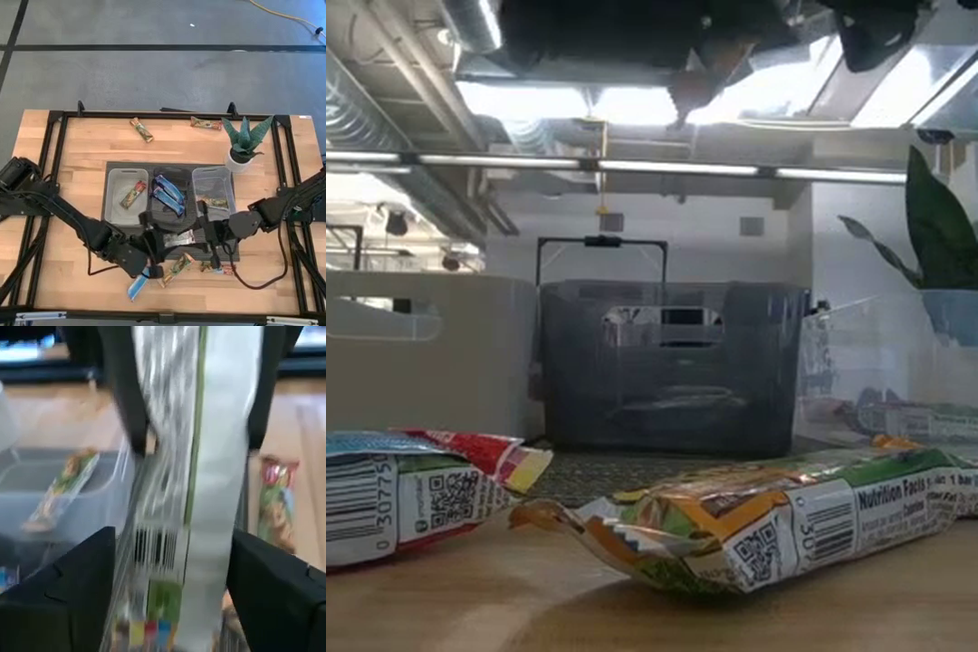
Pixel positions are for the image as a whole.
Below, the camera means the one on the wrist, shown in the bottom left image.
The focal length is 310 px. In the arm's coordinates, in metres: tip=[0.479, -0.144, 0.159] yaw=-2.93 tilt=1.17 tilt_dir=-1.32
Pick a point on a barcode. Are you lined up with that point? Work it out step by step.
Barcode: at (156, 548)
Where the gripper would land if it went straight down: (158, 538)
Offset right in the image ≈ -0.001 m
Offset up in the image ≈ -0.014 m
Image right, in the arm's axes = (cos(yaw), sin(yaw)) = (cos(-2.93), sin(-2.93)) = (-0.978, -0.210)
Image up, in the arm's axes = (-sin(yaw), cos(yaw)) = (0.210, -0.978)
Move = offset right × image right + offset up × image up = -0.001 × (-0.978, -0.210) + (-0.014) × (0.210, -0.978) = (-0.002, 0.014) m
New position = tip + move = (0.479, -0.144) + (-0.002, 0.014) = (0.477, -0.130) m
Length of the move = √((-0.002)² + 0.014²) = 0.014 m
Lined up (within 0.02 m)? 0.014 < 0.02, so yes
